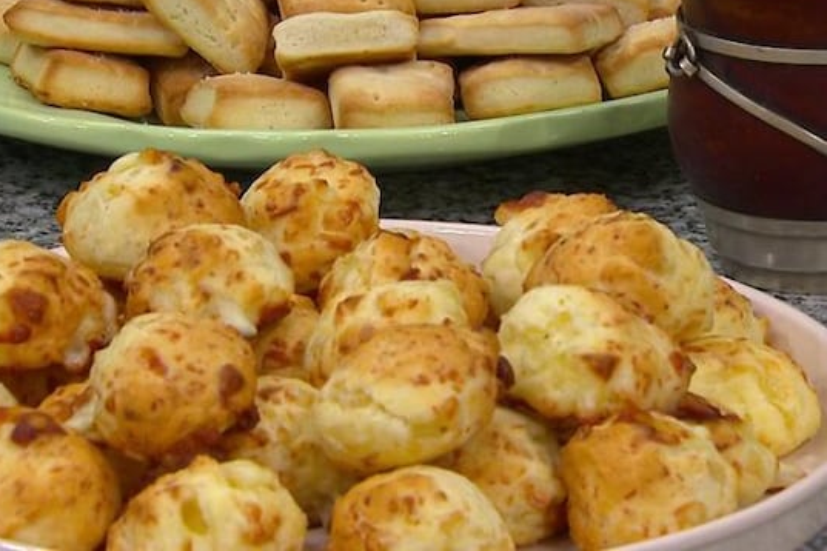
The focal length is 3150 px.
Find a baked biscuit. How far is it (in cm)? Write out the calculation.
Pixel: (521, 31)
Edges: (418, 39), (621, 23)
Apparent size = √((621 − 418)² + (39 − 23)²) = 204 px
Physical size ≈ 6.3 cm
Distance = focal length × physical size / apparent size = 3150 × 6.3 / 204 = 97.3 cm
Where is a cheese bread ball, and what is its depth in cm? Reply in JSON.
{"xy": [19, 308], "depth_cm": 72.6}
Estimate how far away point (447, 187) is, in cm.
95.5
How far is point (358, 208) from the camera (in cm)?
77.3
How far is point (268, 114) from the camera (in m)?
0.954
